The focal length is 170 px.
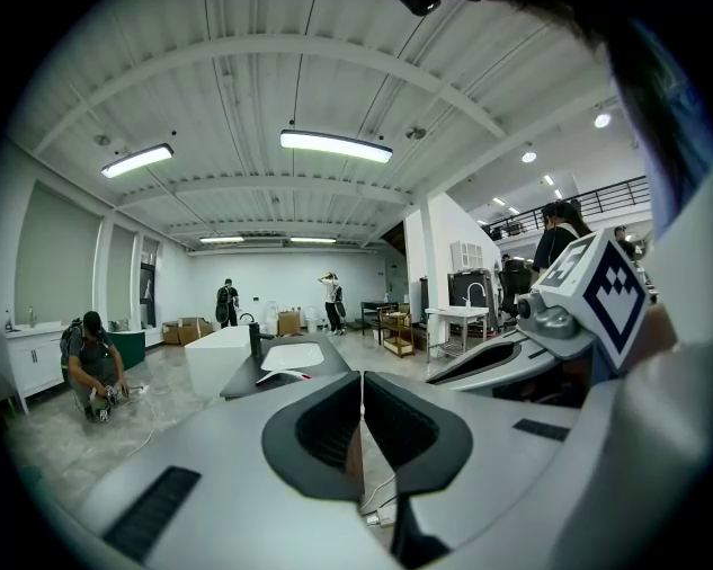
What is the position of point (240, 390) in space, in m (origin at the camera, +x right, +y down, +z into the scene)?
(-0.391, 0.352, 0.453)

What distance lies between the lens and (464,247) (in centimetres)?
367.2

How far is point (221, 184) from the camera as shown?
197.1cm

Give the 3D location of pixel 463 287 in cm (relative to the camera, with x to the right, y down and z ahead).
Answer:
(168.5, 4.1, 241.9)

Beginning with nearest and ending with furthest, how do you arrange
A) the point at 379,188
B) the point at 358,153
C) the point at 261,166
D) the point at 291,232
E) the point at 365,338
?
the point at 358,153 < the point at 261,166 < the point at 379,188 < the point at 365,338 < the point at 291,232

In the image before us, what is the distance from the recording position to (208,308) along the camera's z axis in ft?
13.588

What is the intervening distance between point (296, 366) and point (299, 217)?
12.443 ft

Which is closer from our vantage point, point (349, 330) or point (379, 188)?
point (379, 188)

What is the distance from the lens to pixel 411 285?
340.7cm

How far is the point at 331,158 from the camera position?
202.3 cm

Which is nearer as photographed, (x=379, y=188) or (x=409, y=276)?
(x=379, y=188)

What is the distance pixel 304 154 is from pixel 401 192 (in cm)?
180.8

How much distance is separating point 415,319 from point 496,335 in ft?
5.118

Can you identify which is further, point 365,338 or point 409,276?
point 365,338

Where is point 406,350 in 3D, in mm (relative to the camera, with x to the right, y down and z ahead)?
(817, 1092, 2643)

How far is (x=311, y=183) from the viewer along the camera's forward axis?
2.392m

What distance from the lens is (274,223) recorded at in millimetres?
3775

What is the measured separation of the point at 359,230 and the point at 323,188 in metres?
2.037

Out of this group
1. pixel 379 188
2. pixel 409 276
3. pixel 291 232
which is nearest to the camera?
pixel 379 188

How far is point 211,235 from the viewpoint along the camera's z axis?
3.601 metres

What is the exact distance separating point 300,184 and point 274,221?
5.978ft

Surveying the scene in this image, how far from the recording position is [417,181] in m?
2.566

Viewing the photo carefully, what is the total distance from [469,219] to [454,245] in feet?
4.293
